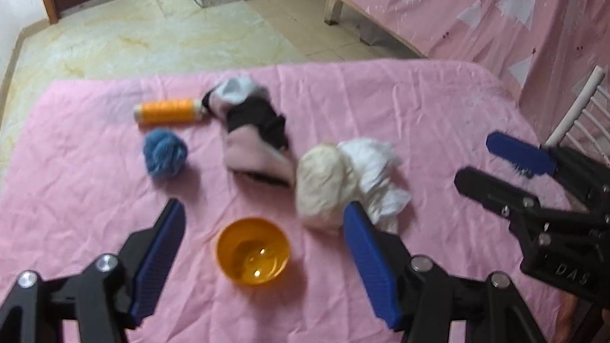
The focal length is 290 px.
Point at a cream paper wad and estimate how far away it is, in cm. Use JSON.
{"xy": [326, 185], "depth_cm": 15.3}
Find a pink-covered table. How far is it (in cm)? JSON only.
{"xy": [307, 335], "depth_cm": 13.9}
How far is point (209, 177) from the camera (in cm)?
20.4
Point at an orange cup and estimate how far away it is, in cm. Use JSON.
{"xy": [253, 250], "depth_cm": 16.3}
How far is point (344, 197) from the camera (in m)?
0.15
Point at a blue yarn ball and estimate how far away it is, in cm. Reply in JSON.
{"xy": [165, 152], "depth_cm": 18.1}
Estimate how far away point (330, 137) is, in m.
0.23
